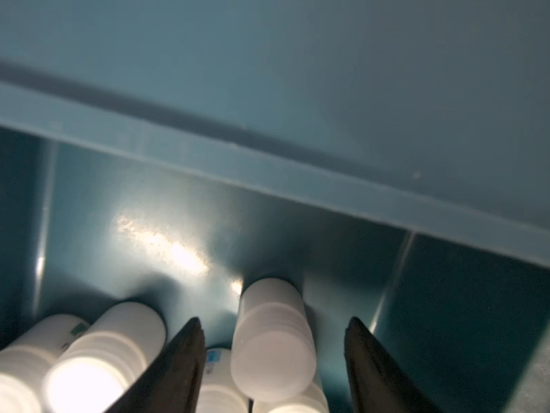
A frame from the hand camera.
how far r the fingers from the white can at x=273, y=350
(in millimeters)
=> 8 millimeters away.
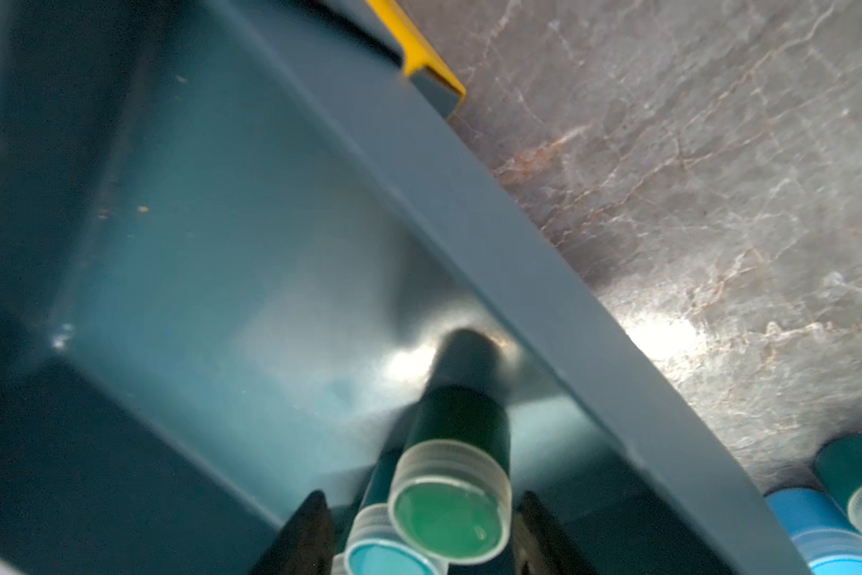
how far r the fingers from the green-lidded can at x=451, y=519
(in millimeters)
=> 10 millimeters away.
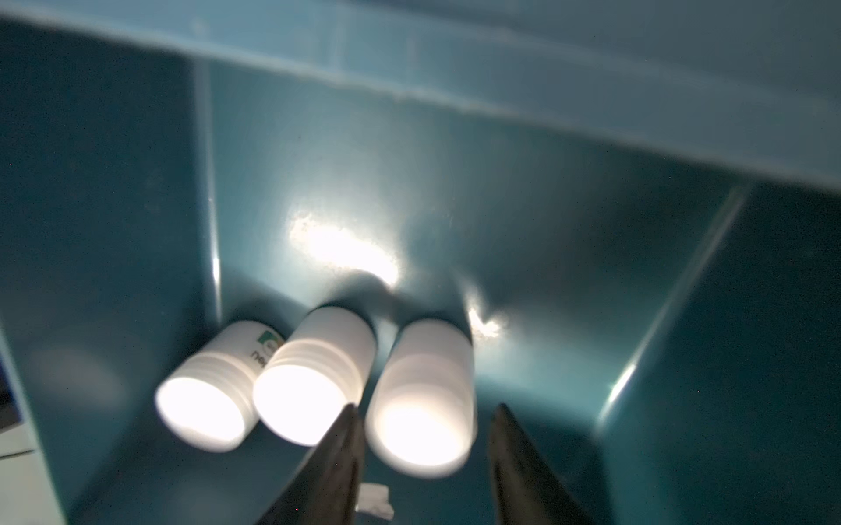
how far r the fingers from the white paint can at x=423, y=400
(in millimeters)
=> 9 millimeters away.
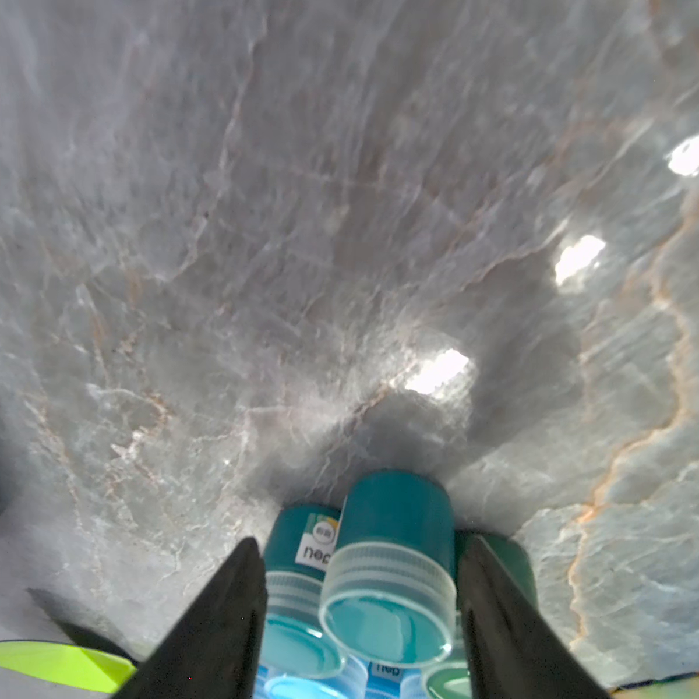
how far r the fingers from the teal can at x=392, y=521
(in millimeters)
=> 13 millimeters away.
